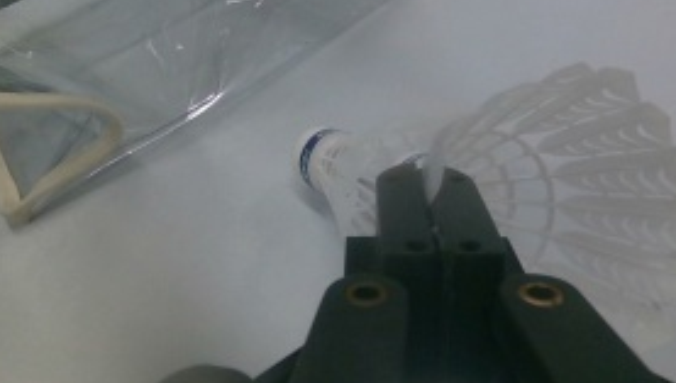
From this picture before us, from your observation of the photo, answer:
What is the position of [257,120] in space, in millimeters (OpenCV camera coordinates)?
(-39, -35, 264)

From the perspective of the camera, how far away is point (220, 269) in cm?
21.0

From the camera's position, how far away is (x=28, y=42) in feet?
1.27

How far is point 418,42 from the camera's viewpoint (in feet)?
0.89

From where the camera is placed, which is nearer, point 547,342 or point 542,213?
point 547,342

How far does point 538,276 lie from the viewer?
0.07m

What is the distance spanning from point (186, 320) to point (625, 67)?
207 mm

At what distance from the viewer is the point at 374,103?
0.25 m

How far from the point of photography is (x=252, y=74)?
0.951ft

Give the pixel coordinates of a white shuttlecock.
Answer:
(538, 186)

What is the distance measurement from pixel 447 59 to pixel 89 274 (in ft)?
0.61

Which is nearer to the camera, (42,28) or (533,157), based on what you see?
(533,157)

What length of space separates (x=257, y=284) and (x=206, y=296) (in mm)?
20

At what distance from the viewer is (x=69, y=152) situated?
26.9 centimetres

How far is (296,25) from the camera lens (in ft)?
1.01

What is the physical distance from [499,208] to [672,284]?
0.05m

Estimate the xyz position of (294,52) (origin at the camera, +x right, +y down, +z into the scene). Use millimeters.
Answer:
(-24, -77, 292)

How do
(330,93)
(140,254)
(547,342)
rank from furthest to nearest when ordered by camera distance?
(330,93)
(140,254)
(547,342)
